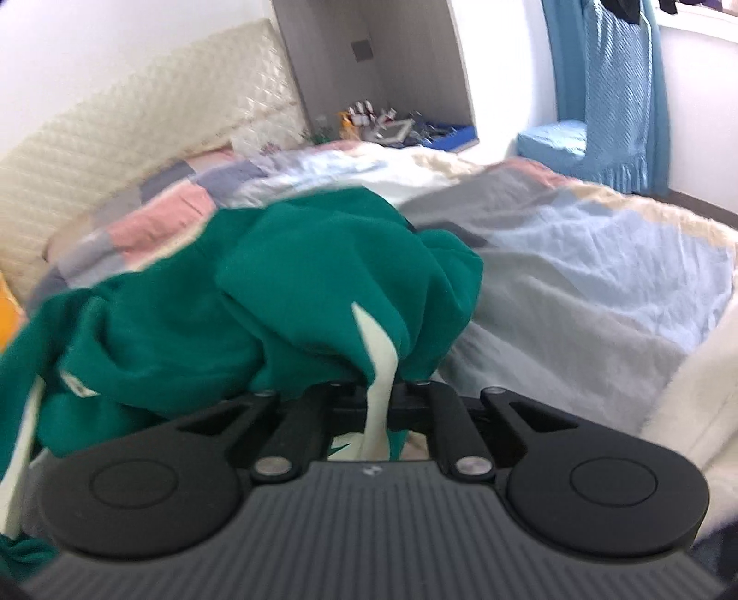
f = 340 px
- Point to a blue curtain, then give the depth in mm. Answer in JSON.
- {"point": [569, 74], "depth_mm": 1223}
- Work out how far the point at <574, 299> is from the camera's viewpoint. Give it in mm. No need to be exact. Answer in JSON.
- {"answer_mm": 237}
- Distance of the point at <192, 97> from the lens? Give it in mm. No need to be exact. Answer in JSON.
- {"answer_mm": 857}
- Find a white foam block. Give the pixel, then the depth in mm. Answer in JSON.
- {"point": null, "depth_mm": null}
- At which pixel can you see the quilted cream headboard, and how far away, in mm? Answer in JSON.
- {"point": [137, 137], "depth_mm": 801}
